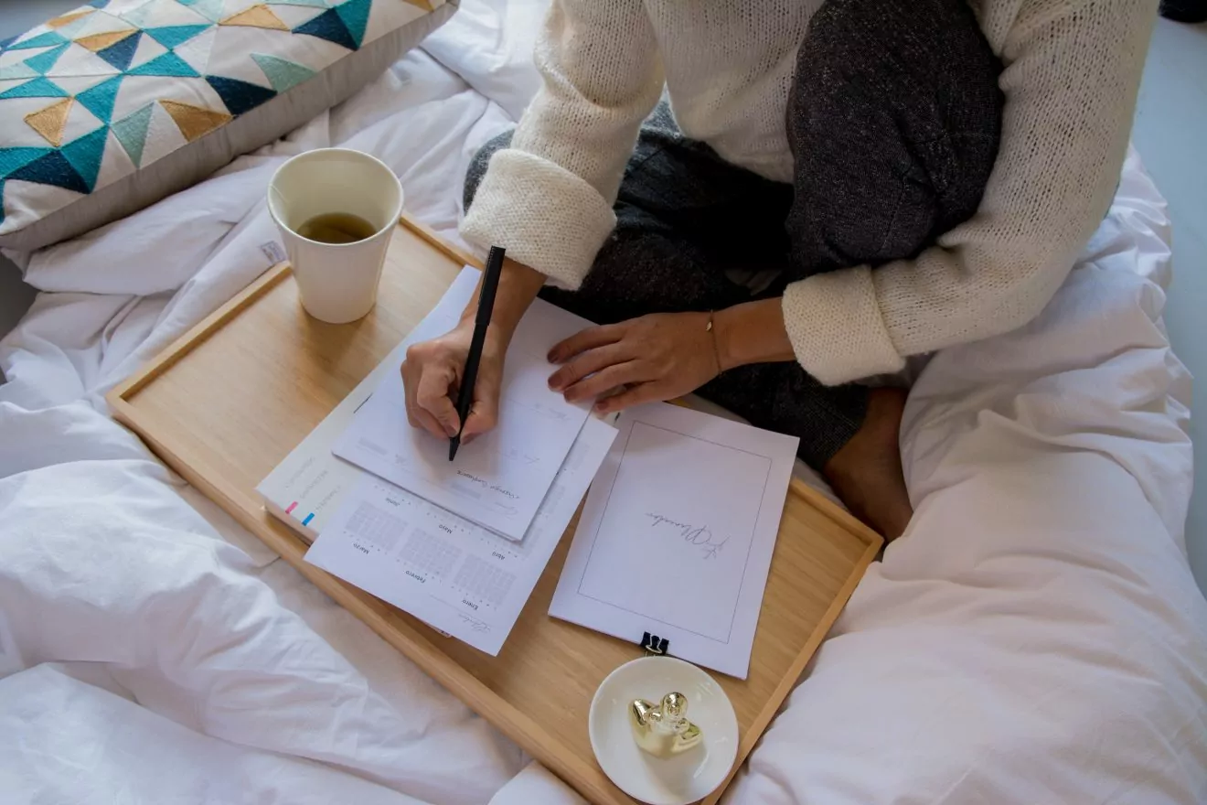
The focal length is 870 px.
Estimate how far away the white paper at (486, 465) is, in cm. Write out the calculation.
Edge pixels: (547, 302), (444, 509)
Physical size ~ 19.7 cm
Size in pixels = sqrt((547 - 444)**2 + (509 - 302)**2) = 231 px
Distance from the camera = focal length * physical size / size in pixels = 870 * 19.7 / 231 = 74.2 cm
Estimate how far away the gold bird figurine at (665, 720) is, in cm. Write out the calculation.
Edge pixels: (634, 741), (699, 727)
Physical size ~ 4.8 cm
Size in pixels = sqrt((699 - 634)**2 + (741 - 727)**2) = 66 px
Distance from the camera = focal length * physical size / size in pixels = 870 * 4.8 / 66 = 63.3 cm
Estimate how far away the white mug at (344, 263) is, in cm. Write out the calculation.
Edge pixels: (336, 148), (336, 324)
Physical size ~ 15.9 cm
Size in pixels = 324 - 148 = 176 px
Distance from the camera = focal length * physical size / size in pixels = 870 * 15.9 / 176 = 78.6 cm
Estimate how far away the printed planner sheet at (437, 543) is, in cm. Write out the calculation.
Edge pixels: (593, 414), (468, 645)
Physical size ~ 20.9 cm
Size in pixels = sqrt((593 - 468)**2 + (645 - 414)**2) = 263 px
Distance from the camera = focal length * physical size / size in pixels = 870 * 20.9 / 263 = 69.1 cm
